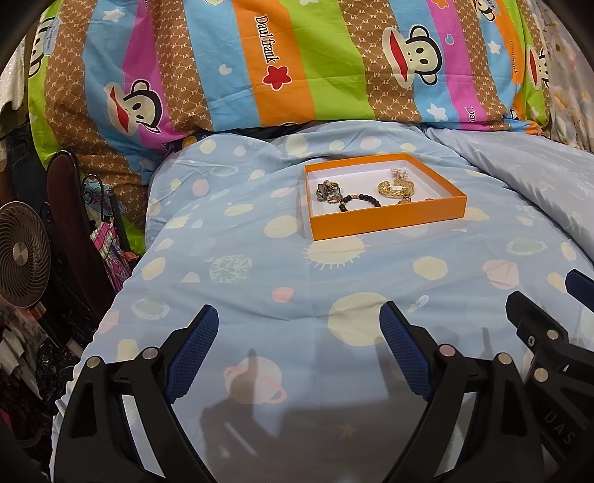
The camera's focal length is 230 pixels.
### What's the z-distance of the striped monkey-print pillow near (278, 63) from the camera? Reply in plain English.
The camera is separated from the striped monkey-print pillow near (278, 63) by 0.428 m.

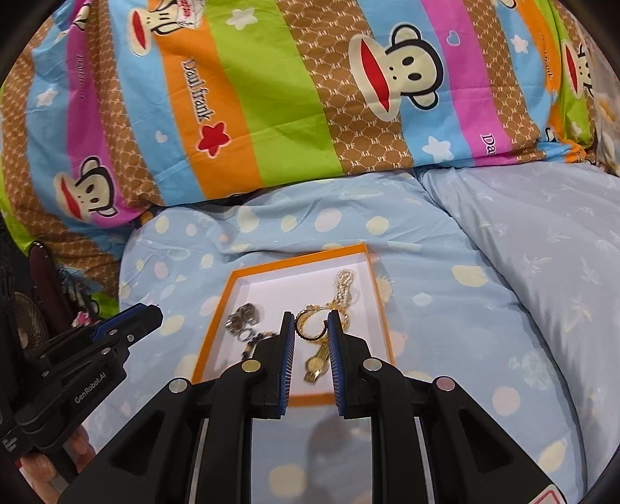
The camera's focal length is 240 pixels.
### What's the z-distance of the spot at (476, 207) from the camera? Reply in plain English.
The camera is separated from the spot at (476, 207) by 0.297 m.

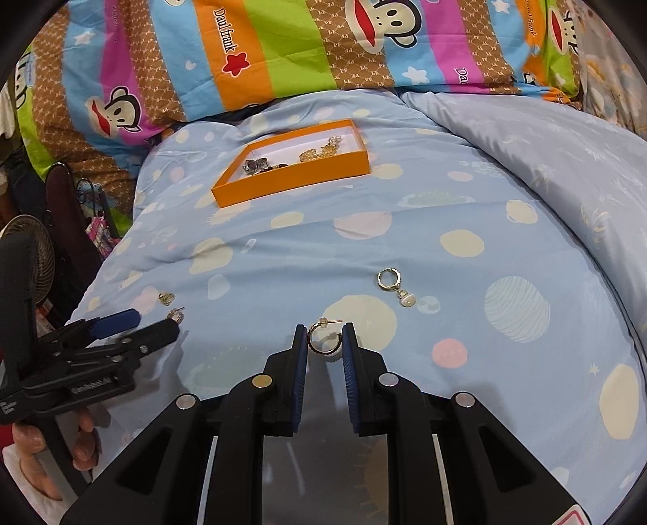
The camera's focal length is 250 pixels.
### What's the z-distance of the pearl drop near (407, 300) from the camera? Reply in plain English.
The camera is separated from the pearl drop near (407, 300) by 0.148 m.

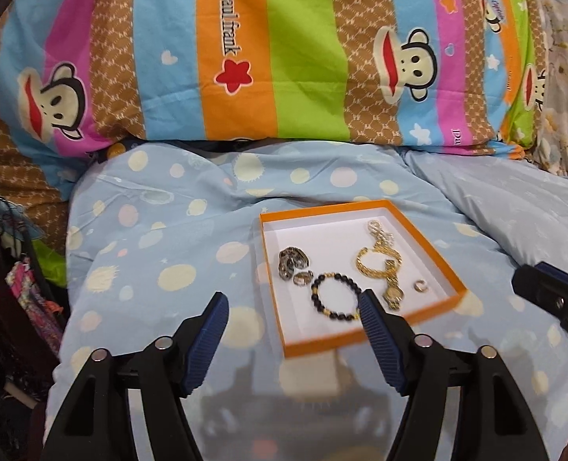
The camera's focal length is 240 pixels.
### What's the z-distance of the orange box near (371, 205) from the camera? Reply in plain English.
The camera is separated from the orange box near (371, 205) by 0.362 m.

